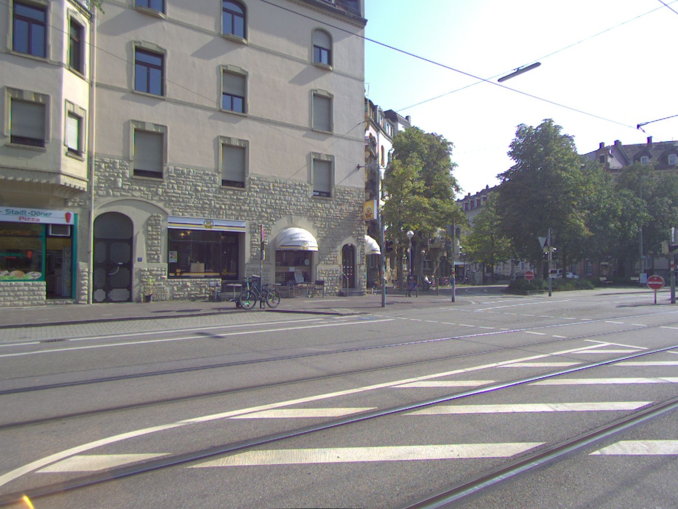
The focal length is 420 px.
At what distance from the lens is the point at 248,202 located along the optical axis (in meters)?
20.1

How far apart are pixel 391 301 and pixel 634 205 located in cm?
3078

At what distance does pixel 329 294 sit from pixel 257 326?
9.93 metres

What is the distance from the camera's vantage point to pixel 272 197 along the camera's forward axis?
820 inches

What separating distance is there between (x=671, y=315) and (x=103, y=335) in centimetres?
1637

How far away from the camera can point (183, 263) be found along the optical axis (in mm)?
19932

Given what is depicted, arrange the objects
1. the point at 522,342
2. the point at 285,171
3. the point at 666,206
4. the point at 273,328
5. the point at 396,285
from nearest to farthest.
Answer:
the point at 522,342 → the point at 273,328 → the point at 285,171 → the point at 396,285 → the point at 666,206

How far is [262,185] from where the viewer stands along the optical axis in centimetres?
2054

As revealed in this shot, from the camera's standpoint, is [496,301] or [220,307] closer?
[220,307]

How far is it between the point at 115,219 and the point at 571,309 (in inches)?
703

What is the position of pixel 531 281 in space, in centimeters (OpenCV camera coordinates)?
(1372, 183, 3042)

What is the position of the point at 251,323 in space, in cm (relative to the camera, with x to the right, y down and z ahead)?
(-257, 193, 1206)

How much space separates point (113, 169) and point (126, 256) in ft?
11.4

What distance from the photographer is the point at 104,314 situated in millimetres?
12853

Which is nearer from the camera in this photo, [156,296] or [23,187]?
[23,187]

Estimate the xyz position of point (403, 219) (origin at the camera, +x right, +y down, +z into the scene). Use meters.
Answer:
(4.98, -2.57, 32.60)

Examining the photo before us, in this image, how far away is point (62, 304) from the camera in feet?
48.2

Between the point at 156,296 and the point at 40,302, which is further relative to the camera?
the point at 156,296

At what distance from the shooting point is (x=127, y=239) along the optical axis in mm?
17137

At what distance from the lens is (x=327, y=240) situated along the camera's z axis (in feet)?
74.2

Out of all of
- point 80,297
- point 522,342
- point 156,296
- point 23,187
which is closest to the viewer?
point 522,342

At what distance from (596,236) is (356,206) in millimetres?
26086

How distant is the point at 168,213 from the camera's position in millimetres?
17917
